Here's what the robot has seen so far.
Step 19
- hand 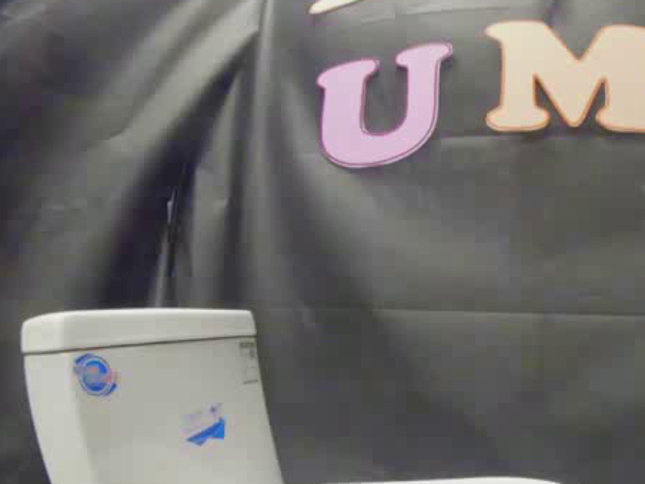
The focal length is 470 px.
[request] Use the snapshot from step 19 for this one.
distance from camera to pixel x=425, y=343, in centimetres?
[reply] Somewhere near 82.6 cm.
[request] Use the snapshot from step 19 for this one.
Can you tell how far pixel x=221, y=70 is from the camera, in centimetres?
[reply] About 104.9 cm.
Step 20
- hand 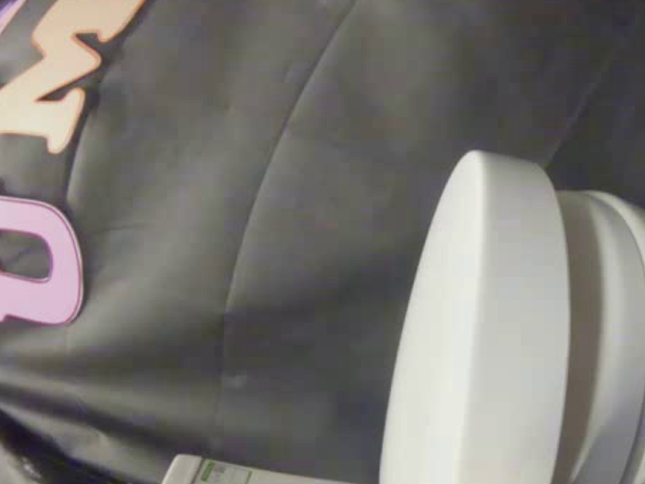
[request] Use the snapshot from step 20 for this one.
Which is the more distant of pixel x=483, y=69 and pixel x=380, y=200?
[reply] Farther: pixel x=380, y=200
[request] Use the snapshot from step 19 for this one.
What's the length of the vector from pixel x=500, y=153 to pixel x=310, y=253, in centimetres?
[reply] About 43.4 cm apart.
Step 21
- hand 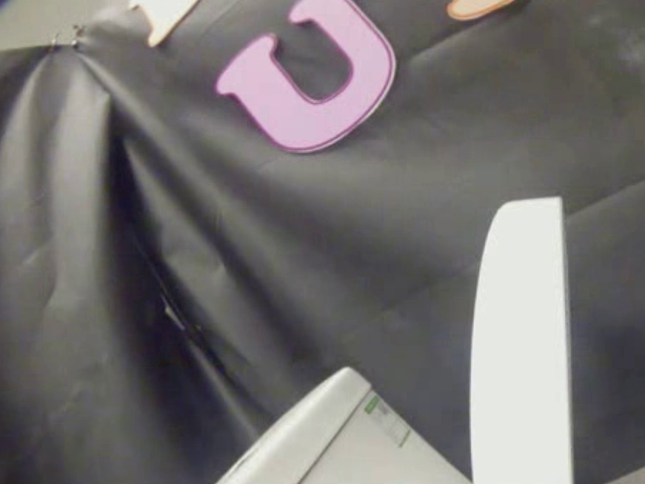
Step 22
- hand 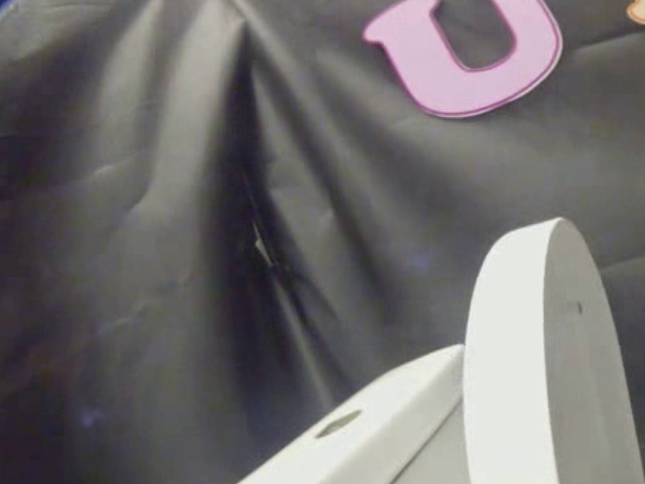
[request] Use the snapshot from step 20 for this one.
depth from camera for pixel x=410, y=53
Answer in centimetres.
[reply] About 61.0 cm.
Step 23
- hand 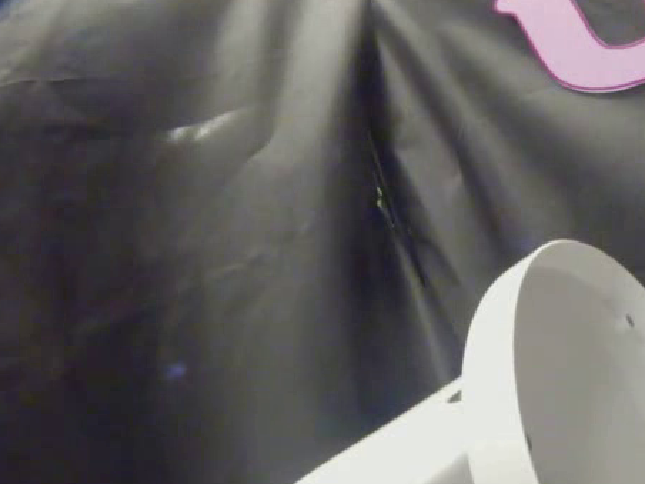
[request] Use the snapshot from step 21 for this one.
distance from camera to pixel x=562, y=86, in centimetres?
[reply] Depth: 59.8 cm.
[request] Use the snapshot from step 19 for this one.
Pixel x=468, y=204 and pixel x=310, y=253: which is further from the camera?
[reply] My answer is pixel x=310, y=253.
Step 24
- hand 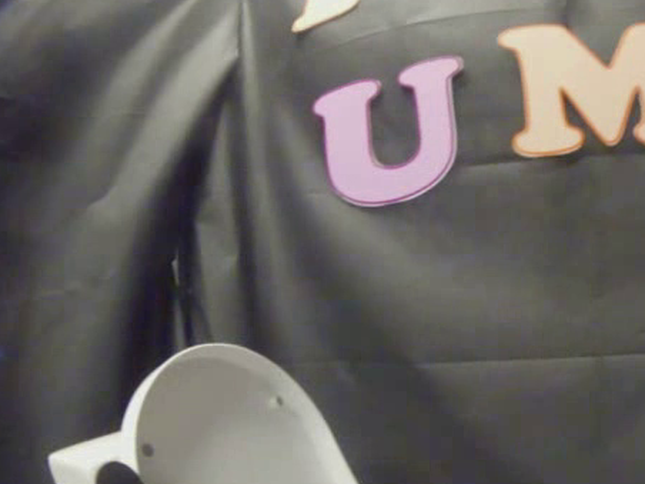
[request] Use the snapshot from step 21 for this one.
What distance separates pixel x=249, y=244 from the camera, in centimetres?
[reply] 85.5 cm or so.
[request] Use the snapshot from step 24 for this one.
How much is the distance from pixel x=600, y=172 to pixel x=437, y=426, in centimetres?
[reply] About 58.7 cm apart.
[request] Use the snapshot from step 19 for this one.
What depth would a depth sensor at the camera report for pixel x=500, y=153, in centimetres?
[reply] Looks like 84.0 cm.
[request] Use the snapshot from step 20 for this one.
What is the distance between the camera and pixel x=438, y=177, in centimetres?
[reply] Somewhere near 65.3 cm.
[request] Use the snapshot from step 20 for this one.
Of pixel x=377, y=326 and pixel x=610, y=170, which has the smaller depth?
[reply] That would be pixel x=610, y=170.
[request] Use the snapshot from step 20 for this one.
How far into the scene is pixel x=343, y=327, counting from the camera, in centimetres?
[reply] Around 75.8 cm.
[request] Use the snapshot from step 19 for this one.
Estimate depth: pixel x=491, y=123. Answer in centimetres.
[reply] The camera is 85.3 cm from pixel x=491, y=123.
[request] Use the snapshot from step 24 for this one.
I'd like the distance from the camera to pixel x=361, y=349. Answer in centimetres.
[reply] Roughly 85.1 cm from the viewpoint.
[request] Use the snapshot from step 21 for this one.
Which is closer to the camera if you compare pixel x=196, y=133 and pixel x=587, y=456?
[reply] Pixel x=587, y=456 is closest.
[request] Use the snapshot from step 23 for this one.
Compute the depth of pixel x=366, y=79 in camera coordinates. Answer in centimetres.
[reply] That's 75.9 cm.
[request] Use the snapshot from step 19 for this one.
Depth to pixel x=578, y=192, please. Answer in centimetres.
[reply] The depth is 75.5 cm.
